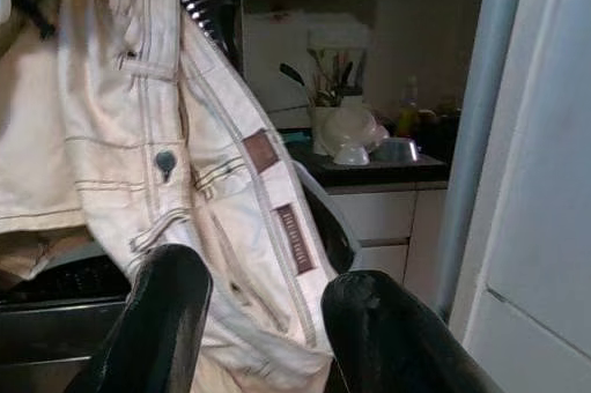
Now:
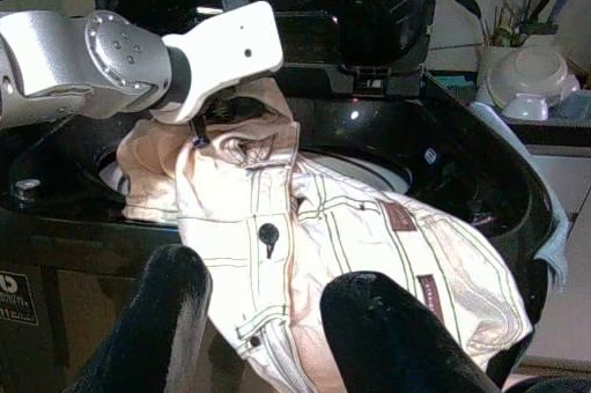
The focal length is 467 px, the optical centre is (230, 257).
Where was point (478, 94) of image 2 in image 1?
[314, 146]
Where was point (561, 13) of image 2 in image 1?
[363, 78]
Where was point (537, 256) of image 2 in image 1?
hidden
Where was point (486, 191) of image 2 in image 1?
hidden
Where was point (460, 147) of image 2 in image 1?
hidden
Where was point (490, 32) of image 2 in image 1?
[314, 96]
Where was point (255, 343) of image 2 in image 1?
out of view
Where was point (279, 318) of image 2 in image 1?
hidden
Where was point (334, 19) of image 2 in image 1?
hidden
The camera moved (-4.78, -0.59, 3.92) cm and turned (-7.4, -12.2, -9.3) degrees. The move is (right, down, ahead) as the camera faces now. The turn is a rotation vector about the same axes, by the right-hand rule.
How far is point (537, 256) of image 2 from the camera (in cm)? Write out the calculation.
In image 1: hidden, so can't triangulate
Estimated depth ≈ 37.0 cm
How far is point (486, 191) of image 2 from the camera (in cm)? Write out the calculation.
In image 1: hidden, so can't triangulate
Estimated depth ≈ 43.4 cm
